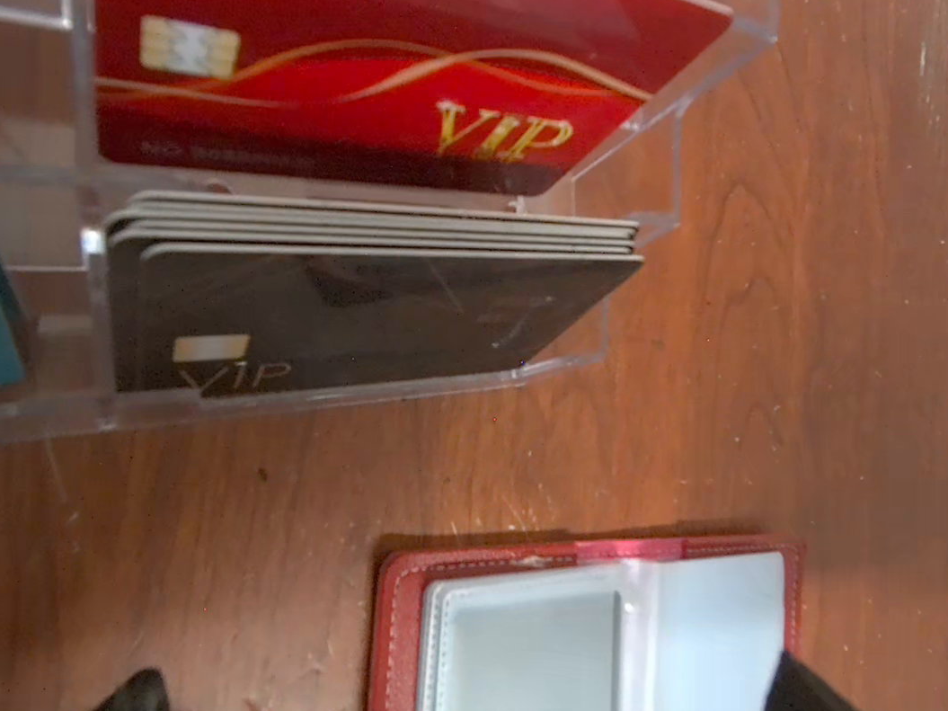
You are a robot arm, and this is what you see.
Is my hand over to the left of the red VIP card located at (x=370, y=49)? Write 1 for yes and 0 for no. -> 0
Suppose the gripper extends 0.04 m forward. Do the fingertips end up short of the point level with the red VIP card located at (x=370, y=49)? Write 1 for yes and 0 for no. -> 0
